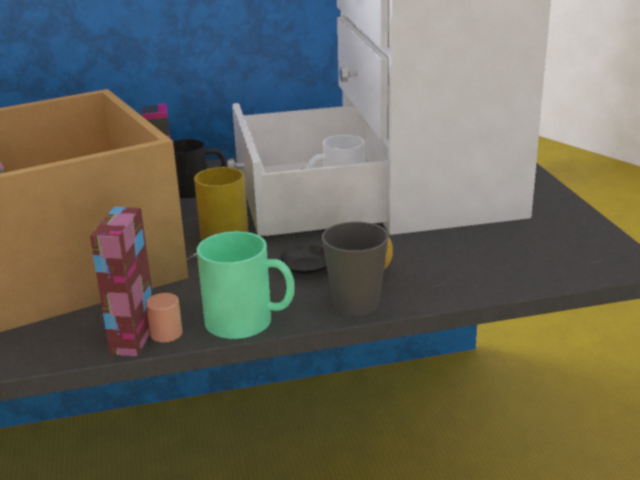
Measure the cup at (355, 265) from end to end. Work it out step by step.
Physical size: about 13.2 cm
Edge pixels: (355, 221), (355, 315)
Size in pixels = 315 - 221 = 94 px
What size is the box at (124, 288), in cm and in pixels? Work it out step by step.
Physical size: about 19.2 cm
Edge pixels: (113, 208), (134, 355)
Size in pixels = sqrt((134 - 113)^2 + (355 - 208)^2) = 148 px
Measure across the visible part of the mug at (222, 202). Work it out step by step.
Physical size: about 7.6 cm
Edge pixels: (197, 205), (245, 200)
Size in pixels = sqrt((245 - 197)^2 + (205 - 200)^2) = 48 px
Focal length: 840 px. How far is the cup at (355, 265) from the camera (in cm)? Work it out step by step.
Depth = focal length * physical size / size in pixels = 840 * 13.2 / 94 = 118.0 cm
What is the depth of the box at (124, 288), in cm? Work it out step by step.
Depth = focal length * physical size / size in pixels = 840 * 19.2 / 148 = 109.0 cm
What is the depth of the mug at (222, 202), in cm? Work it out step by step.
Depth = focal length * physical size / size in pixels = 840 * 7.6 / 48 = 133.0 cm
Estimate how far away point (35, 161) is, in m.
1.387
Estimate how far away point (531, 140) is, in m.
1.364
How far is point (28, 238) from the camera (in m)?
1.130
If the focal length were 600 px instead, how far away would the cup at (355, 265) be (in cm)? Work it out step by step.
Depth = focal length * physical size / size in pixels = 600 * 13.2 / 94 = 84.3 cm
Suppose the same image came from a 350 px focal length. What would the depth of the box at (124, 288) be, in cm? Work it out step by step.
Depth = focal length * physical size / size in pixels = 350 * 19.2 / 148 = 45.4 cm
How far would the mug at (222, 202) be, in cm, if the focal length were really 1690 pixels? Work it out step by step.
Depth = focal length * physical size / size in pixels = 1690 * 7.6 / 48 = 267.6 cm
